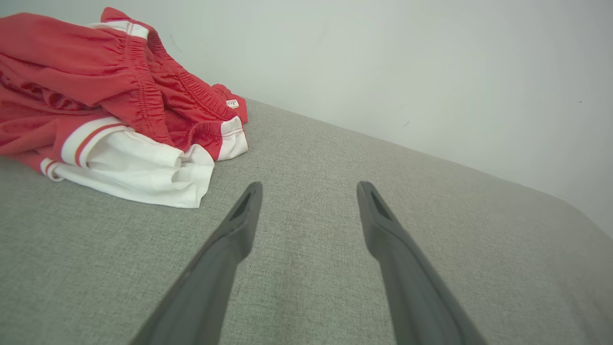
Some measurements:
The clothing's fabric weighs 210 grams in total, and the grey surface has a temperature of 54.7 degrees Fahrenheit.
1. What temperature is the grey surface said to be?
54.7 degrees Fahrenheit
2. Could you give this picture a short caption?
Crumpled red and white clothing beside a gripper
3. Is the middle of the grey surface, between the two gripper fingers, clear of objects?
Yes, that part of the surface is empty.
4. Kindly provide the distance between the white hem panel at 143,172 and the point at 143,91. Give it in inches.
2.6
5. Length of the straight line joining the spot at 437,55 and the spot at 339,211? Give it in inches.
18.8
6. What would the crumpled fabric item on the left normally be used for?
Wearing as clothing
